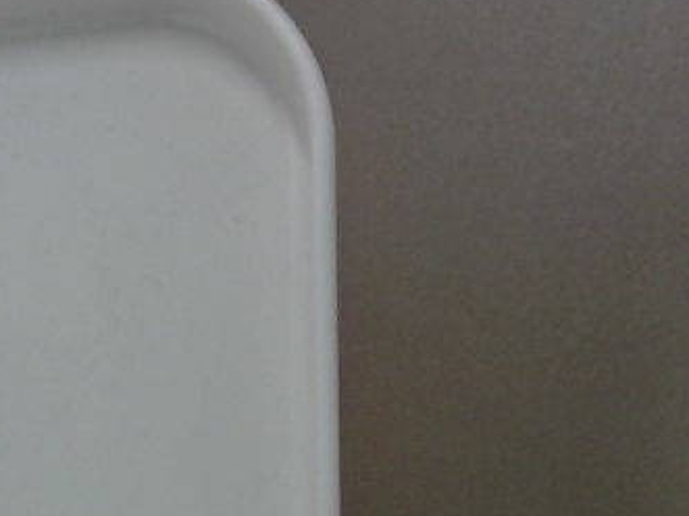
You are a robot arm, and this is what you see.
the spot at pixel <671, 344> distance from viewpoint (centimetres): 23.8
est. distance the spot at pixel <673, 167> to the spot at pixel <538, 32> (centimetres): 4.7
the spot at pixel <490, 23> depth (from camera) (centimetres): 25.3
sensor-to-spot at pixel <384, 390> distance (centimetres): 24.9
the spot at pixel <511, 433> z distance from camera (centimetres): 24.3
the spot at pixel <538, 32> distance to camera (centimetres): 25.1
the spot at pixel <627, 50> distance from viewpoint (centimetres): 24.6
